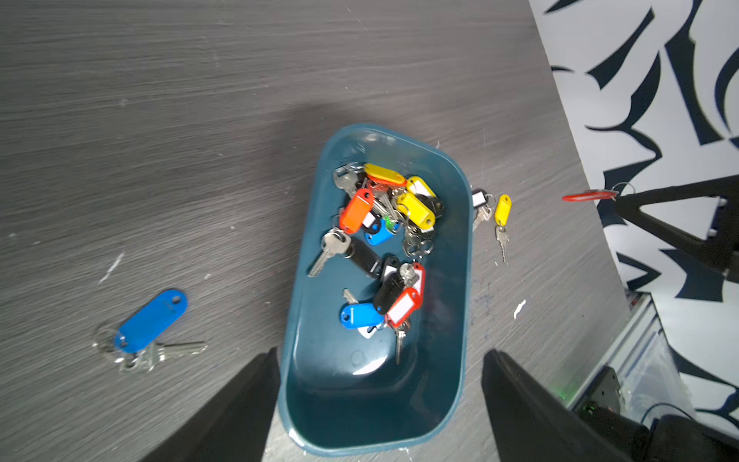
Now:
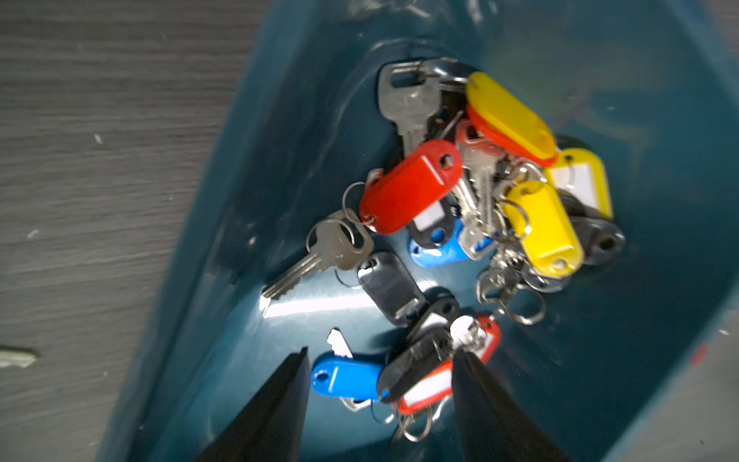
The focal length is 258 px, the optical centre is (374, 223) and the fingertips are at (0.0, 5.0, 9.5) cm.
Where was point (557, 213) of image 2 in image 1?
[417, 201]
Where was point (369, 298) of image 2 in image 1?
[356, 267]
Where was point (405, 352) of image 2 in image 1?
[378, 287]
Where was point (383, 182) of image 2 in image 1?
[346, 211]
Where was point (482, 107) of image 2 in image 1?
[372, 173]
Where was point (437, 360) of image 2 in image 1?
[398, 288]
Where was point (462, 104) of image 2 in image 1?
[365, 175]
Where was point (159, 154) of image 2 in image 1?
[255, 227]
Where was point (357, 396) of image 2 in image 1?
[367, 325]
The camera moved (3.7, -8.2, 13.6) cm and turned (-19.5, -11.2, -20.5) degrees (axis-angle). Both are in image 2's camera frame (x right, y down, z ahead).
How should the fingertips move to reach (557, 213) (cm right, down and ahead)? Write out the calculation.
In image 1: (417, 201)
Lens distortion: small
With the camera's turn undone = (417, 201) rotated by (19.5, 11.2, 20.5) degrees = (500, 133)
Parallax in y = 133 - 213 = -80 px
Pixels from centre = 133 - 223 = -90 px
Depth = (focal length × move down - pixels from centre × move ahead) / parallax = (258 × (-8.2) - (-90) × 13.6) / (-80) = (-2115.6 - (-1224)) / (-80) = -891.6 / (-80) = 11.1 cm
Right of the camera = (x - centre x) × depth / focal length = (557 - 374) × 11.1 / 258 = 7.9 cm
Down from the camera = (y - centre y) × depth / focal length = (213 - 223) × 11.1 / 258 = -0.4 cm
From the fingertips = (right, down, depth) - fingertips = (7.9, -0.4, 11.1) - (0.0, 5.0, 9.5) = (7.9, -5.4, 1.6) cm
Would the fingertips close on that exact spot? no
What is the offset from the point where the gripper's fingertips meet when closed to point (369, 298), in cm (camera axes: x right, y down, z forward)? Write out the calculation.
In image 1: (356, 267)
Lens distortion: small
With the camera's turn undone = (356, 267) rotated by (19.5, 11.2, 20.5) degrees = (407, 180)
Parallax in y = 180 - 298 = -118 px
Pixels from centre = 180 - 223 = -43 px
Depth = (focal length × move down - pixels from centre × move ahead) / parallax = (258 × (-8.2) - (-43) × 13.6) / (-118) = (-2115.6 - (-584.8)) / (-118) = -1530.8 / (-118) = 13.0 cm
Right of the camera ≈ -0.3 cm
Down from the camera ≈ 3.6 cm
From the fingertips = (right, down, depth) - fingertips = (-0.3, 3.6, 13.0) - (0.0, 5.0, 9.5) = (-0.3, -1.4, 3.5) cm
Would the fingertips close on that exact spot? no
